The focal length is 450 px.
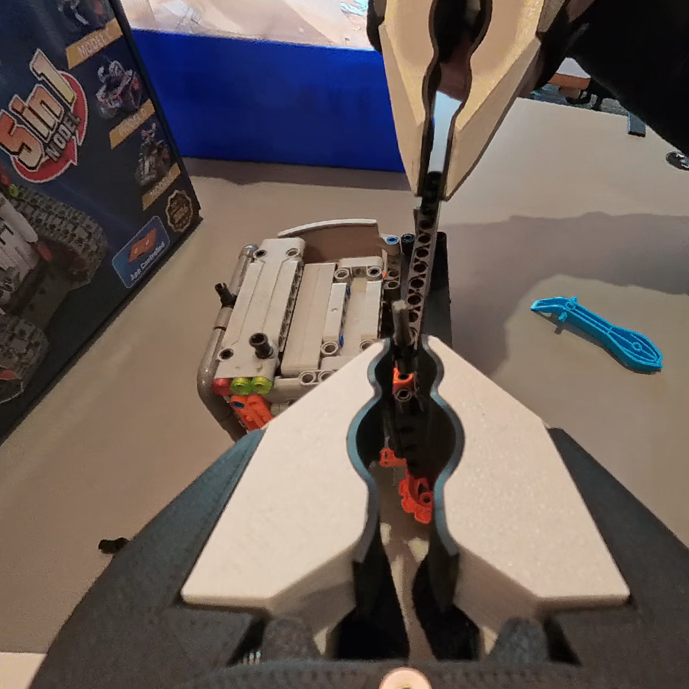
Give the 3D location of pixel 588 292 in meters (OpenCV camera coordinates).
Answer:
(0.196, -0.040, 0.337)

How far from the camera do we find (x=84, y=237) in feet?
1.000

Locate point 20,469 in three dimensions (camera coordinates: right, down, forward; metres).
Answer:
(-0.176, 0.073, 0.273)

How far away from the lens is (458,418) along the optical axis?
9.4cm

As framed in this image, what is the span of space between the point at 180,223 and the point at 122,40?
11.4cm

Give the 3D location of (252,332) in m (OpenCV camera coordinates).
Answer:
(-0.036, -0.003, 0.197)

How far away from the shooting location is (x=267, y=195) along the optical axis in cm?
42.5

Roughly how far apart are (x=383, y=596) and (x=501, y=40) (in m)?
0.249

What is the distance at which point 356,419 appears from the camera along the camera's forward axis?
0.097 meters

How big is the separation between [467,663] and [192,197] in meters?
0.394

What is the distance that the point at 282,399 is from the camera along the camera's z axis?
19.0 cm

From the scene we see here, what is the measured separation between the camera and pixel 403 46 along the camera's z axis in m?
0.187

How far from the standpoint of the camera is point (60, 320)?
301 mm

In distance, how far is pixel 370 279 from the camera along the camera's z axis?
218 millimetres

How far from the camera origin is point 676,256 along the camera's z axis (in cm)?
35.6
